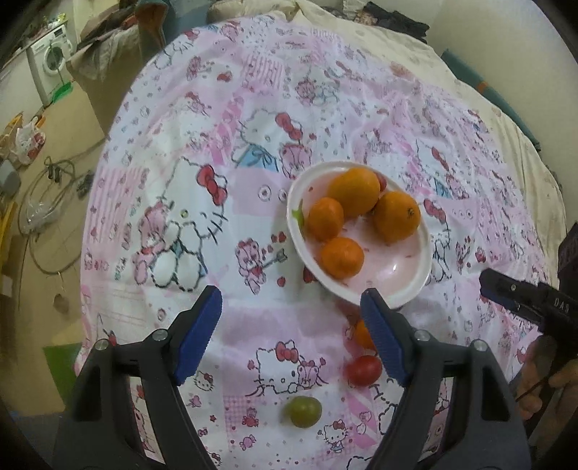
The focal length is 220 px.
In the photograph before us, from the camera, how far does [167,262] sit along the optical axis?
175mm

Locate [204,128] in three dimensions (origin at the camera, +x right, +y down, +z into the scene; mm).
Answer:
(-109, -132, 248)

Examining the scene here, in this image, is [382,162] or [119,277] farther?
[382,162]

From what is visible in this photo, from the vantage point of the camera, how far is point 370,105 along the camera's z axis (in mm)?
405

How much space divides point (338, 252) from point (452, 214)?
0.836 ft

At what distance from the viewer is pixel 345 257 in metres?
0.206

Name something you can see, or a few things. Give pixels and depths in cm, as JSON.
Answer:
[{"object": "red tomato", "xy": [364, 370], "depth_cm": 17.4}, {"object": "green fruit", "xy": [305, 411], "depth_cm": 14.2}]

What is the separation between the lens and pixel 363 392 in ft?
0.574

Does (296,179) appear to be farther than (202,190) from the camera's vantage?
Yes

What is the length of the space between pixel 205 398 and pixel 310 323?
122 millimetres

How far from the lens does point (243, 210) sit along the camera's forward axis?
0.749ft

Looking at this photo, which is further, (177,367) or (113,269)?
(113,269)

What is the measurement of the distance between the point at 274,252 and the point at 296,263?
25 millimetres

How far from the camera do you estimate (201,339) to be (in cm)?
8.2

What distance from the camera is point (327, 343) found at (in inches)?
7.73

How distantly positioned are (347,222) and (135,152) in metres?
0.300

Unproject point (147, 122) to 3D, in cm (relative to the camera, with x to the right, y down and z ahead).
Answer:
(-21.0, -16.2, 25.0)

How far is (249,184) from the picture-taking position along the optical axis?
0.240 metres
